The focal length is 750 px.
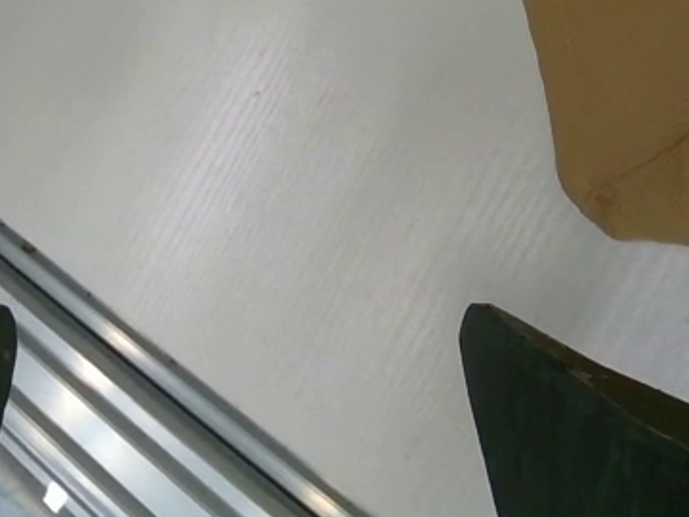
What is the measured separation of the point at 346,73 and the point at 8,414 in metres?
0.25

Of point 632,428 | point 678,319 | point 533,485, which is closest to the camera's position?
point 632,428

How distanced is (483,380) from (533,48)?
0.18 metres

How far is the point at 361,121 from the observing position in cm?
31.3

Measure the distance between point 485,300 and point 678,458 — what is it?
215 millimetres

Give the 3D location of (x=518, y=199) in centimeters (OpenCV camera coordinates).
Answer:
(6.5, -2.3, 29.2)

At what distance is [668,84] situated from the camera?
236 mm

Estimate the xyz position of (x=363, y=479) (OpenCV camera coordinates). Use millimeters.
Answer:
(7, 91, 316)

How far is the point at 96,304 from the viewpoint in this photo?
364mm

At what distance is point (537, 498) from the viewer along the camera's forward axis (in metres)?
0.12

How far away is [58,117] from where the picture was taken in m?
0.37

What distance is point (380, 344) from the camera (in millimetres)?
312

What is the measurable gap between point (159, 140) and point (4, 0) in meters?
0.13

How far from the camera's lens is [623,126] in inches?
9.88

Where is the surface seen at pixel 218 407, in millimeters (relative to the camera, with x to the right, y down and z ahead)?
(-58, 67, 340)

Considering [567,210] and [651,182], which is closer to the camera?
[651,182]

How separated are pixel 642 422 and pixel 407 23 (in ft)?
0.79

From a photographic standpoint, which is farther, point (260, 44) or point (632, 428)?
point (260, 44)

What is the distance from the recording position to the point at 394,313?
310mm

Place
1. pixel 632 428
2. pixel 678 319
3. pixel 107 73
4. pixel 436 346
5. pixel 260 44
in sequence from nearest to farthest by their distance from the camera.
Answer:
pixel 632 428 → pixel 678 319 → pixel 436 346 → pixel 260 44 → pixel 107 73

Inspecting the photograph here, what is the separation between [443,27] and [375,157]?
0.06 metres

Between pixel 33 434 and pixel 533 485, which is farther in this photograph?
pixel 33 434

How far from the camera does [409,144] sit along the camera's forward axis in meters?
0.31
